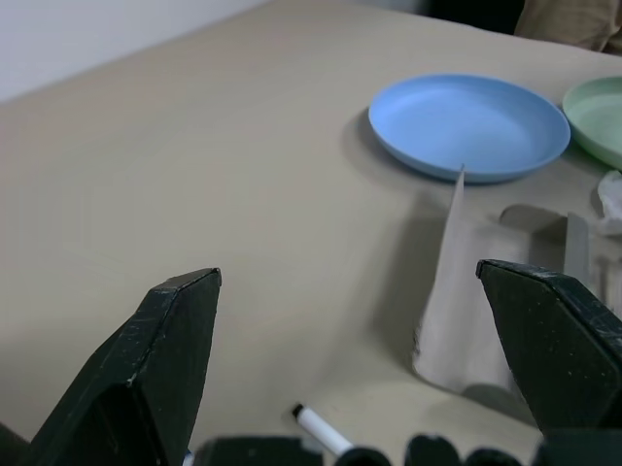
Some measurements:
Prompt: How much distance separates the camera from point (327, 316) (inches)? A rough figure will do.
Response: Looks like 10 in.

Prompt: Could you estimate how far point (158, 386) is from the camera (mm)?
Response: I'd say 65 mm.

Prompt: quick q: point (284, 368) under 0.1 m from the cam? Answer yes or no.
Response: no

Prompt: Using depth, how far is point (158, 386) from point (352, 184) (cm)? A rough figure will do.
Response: About 30 cm apart.

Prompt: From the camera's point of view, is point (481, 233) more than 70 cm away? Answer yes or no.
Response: no

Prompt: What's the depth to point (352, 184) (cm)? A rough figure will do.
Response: 35 cm or so.

